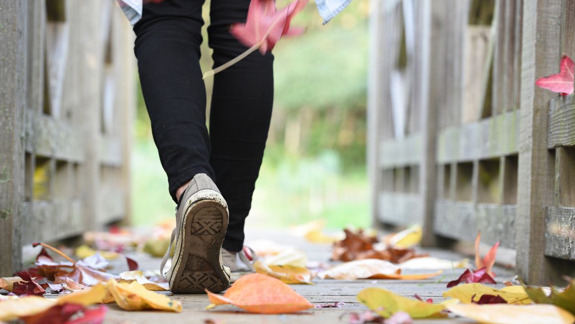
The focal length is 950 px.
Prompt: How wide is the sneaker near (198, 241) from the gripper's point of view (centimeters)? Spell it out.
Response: nine centimetres

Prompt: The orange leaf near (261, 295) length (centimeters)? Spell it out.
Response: seventeen centimetres

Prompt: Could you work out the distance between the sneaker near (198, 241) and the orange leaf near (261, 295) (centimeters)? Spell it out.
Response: eighteen centimetres

